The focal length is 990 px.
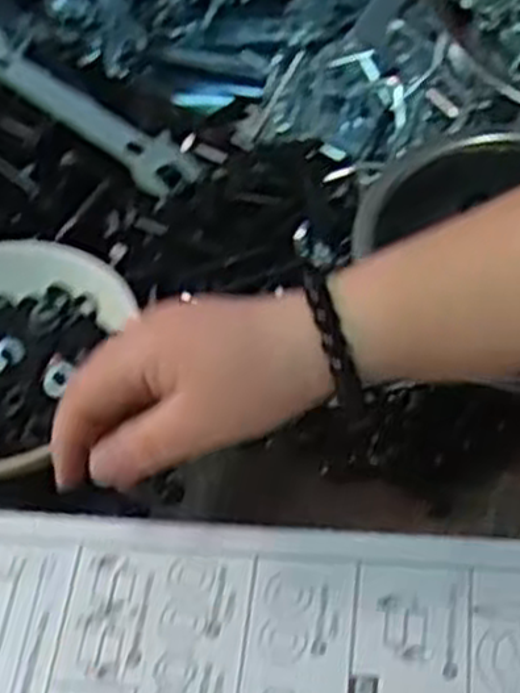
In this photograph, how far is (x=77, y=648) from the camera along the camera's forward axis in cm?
41.7

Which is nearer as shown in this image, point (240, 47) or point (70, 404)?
point (70, 404)

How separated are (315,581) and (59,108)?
1.027ft

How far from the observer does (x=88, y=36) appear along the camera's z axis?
69.1 cm

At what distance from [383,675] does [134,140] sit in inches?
13.34

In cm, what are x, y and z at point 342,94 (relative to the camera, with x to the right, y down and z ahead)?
(5.4, -16.0, 65.9)

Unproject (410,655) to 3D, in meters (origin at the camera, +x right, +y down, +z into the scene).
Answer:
(0.062, 0.129, 0.400)

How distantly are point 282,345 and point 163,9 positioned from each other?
1.384ft

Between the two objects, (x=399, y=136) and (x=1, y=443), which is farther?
(x=399, y=136)

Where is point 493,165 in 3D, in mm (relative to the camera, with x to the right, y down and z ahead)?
(132, -102, 568)

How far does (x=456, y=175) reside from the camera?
55.9cm

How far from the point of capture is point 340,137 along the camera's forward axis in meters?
0.64

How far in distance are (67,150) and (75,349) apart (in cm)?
11.9

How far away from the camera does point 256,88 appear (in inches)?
27.80

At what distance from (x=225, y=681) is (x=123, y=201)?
0.28 metres

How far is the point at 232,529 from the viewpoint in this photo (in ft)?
1.46

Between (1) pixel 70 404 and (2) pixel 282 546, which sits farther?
(2) pixel 282 546

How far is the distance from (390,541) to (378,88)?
0.32m

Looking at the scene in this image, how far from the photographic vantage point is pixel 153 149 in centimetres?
58.9

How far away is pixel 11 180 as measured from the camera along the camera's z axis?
584mm

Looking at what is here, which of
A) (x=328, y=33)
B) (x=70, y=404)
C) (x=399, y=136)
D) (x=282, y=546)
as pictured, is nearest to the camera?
(x=70, y=404)

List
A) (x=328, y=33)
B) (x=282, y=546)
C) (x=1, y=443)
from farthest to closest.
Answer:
(x=328, y=33) > (x=1, y=443) > (x=282, y=546)

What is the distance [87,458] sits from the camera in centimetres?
39.7
